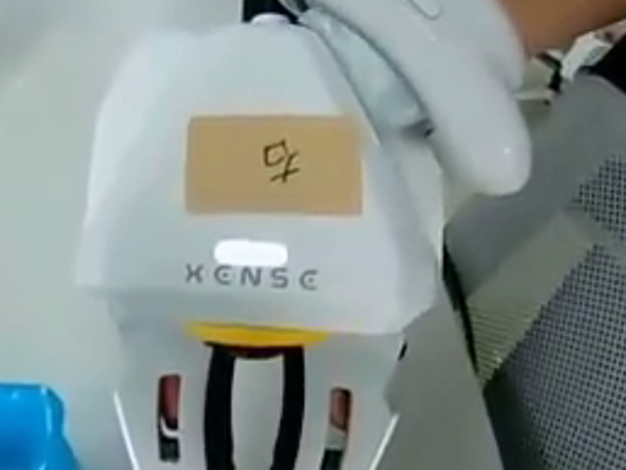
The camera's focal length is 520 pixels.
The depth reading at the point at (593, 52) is 69.9 in.
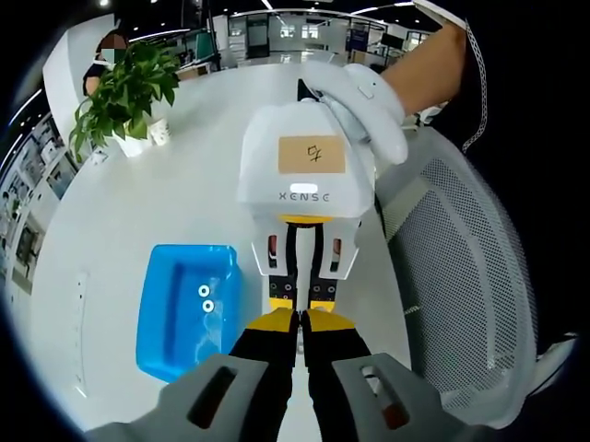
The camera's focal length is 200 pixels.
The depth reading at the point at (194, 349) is 7.0 in.
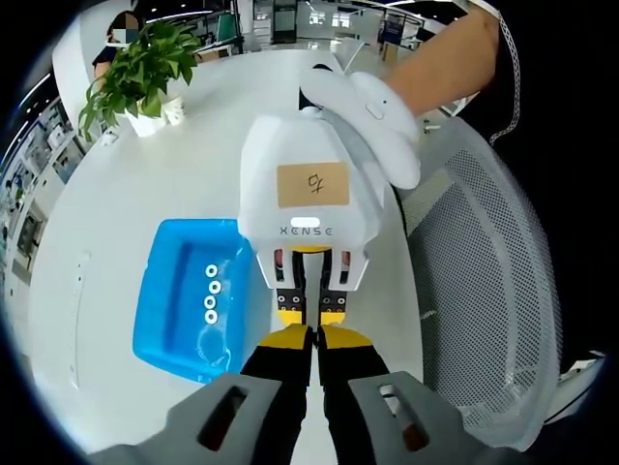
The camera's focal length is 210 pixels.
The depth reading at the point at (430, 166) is 10.8 in.
